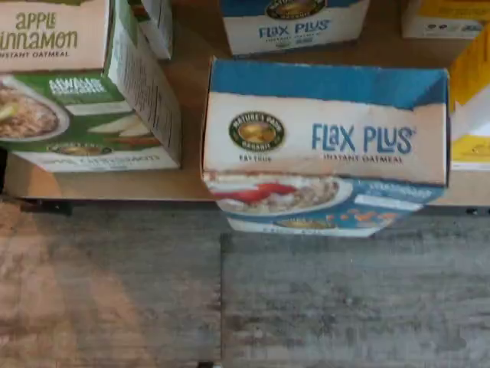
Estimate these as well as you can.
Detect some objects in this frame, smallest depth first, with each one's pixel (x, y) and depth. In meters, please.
blue oatmeal box: [296, 149]; 0.242 m
green oatmeal box: [83, 88]; 0.262 m
yellow box: [469, 106]; 0.303 m
blue oatmeal box: [252, 26]; 0.407 m
yellow box: [451, 19]; 0.425 m

